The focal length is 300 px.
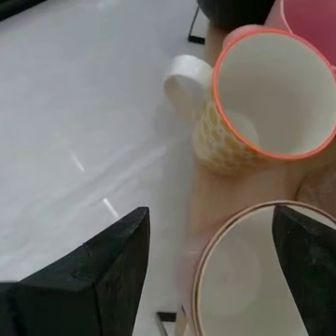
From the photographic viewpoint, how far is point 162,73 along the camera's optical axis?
456mm

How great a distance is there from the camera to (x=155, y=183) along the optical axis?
0.417 m

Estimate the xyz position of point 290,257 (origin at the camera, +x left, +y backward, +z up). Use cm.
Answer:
(-3.7, -8.9, -2.7)

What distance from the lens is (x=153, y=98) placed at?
0.444 meters

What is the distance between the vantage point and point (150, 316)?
379 mm

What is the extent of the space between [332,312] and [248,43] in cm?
16.7

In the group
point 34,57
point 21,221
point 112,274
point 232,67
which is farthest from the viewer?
point 34,57

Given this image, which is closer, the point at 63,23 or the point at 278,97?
the point at 278,97

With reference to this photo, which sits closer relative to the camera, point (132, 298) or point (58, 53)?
point (132, 298)

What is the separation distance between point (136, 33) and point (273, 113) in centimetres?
30.9

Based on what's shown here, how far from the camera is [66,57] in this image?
17.24 inches

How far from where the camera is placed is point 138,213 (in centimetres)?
9.9

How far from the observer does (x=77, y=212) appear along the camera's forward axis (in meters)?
0.394

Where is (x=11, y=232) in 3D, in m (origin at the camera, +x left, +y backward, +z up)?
(0.191, -0.379, -0.080)

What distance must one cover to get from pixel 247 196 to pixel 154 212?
0.165 meters

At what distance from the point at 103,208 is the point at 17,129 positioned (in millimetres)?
154

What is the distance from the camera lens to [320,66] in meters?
0.190
